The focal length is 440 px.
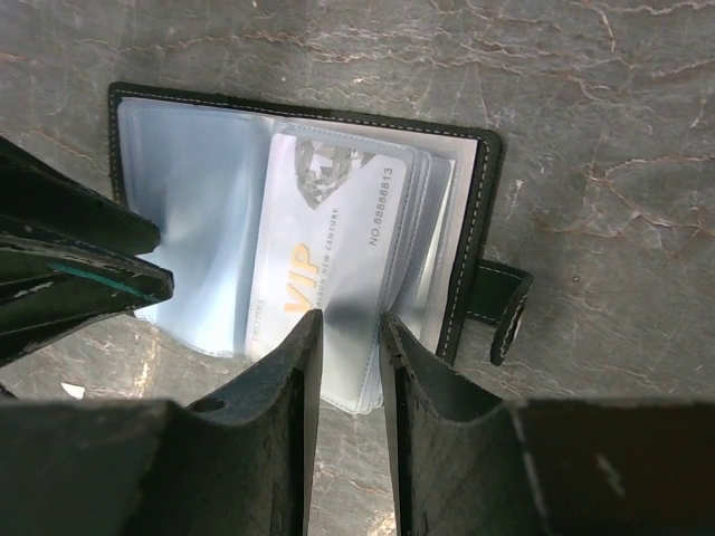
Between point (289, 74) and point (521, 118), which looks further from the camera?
point (289, 74)

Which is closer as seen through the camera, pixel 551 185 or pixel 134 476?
pixel 134 476

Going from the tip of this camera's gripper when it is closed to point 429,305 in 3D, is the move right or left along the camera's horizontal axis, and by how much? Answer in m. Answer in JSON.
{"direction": "right", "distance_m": 0.028}

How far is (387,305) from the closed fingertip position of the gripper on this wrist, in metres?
0.01

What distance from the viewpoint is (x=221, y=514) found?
49 mm

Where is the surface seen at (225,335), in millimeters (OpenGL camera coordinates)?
(-54, -27, -181)

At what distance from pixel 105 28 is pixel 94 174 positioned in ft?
0.21

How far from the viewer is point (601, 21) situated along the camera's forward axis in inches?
4.89

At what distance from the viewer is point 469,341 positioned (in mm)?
155

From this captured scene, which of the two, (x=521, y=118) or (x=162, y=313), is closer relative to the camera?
(x=521, y=118)

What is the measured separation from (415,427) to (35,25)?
245 millimetres

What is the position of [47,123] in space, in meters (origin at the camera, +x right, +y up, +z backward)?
(-0.148, 0.070, -0.208)

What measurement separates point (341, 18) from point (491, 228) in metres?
0.09

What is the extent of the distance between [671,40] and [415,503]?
0.447 ft

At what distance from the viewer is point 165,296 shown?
0.546 ft

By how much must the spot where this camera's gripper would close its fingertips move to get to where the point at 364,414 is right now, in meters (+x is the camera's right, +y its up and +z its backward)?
(0.006, -0.041, -0.027)

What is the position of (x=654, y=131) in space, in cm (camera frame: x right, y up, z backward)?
(8.6, 4.0, -12.5)

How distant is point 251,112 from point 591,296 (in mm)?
136

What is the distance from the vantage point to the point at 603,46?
0.410ft

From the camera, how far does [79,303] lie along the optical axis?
149 millimetres

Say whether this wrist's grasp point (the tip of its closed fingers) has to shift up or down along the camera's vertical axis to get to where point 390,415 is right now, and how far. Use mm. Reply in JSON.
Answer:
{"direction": "down", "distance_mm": 19}

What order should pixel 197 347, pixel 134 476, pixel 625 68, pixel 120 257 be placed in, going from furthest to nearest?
pixel 197 347, pixel 120 257, pixel 625 68, pixel 134 476

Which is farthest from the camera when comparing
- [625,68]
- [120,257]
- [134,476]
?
[120,257]

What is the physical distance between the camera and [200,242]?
0.18 metres

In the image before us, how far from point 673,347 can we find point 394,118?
0.11m

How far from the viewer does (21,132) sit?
21.5cm

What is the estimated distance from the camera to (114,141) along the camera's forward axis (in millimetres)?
194
